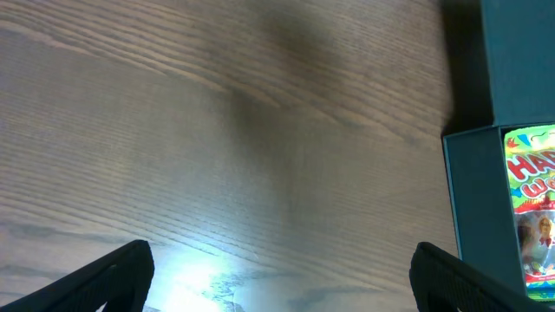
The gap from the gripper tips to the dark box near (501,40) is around 34.6 cm.
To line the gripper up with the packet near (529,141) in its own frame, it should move 28.6 cm right and 5.2 cm down.
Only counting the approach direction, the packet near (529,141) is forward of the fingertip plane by 22.4 cm.
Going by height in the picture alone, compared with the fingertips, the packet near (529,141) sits higher.
